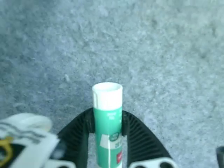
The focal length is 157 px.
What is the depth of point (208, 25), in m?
0.139
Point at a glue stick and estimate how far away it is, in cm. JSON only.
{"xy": [107, 101], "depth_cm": 10.7}
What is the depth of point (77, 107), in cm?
17.0
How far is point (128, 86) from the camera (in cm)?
16.0
